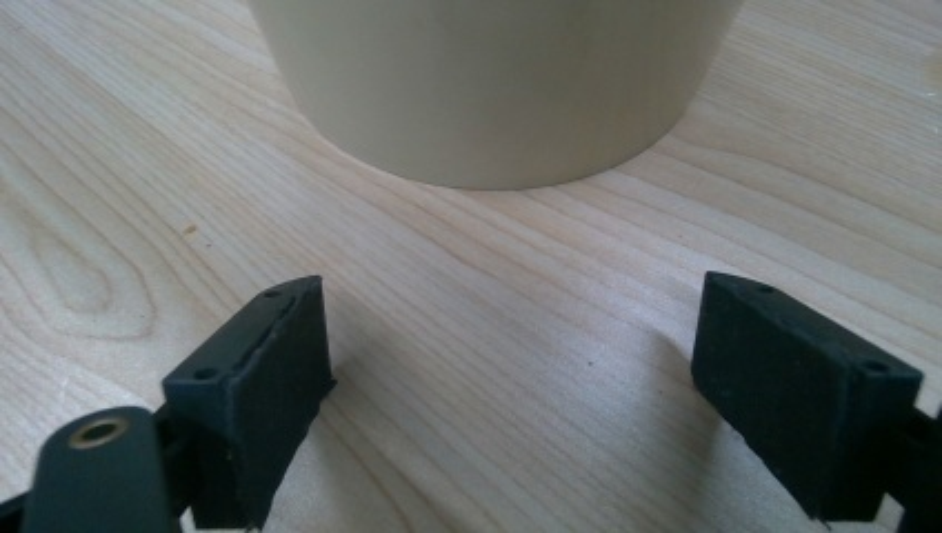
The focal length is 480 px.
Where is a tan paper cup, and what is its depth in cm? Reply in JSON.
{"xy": [476, 94], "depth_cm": 10.0}
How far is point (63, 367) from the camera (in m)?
0.10
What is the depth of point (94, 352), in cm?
10.4
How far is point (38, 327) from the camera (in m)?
0.11
